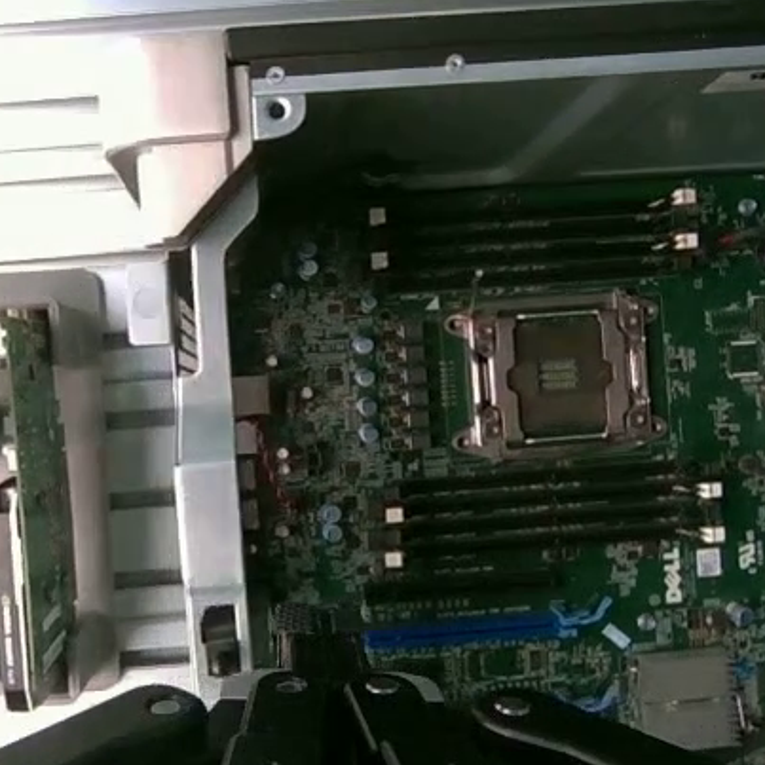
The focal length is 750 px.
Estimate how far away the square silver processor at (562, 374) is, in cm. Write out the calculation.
Real size ≈ 8.5 cm
Opposite edges: (470, 382), (646, 368)
Apparent size = √((646 - 470)² + (382 - 368)²) = 177 px
Distance from the camera = focal length × real size / apparent size = 750 × 8.5 / 177 = 36.0 cm
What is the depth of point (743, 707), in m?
0.354
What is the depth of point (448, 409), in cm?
35.5
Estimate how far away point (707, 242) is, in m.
0.342
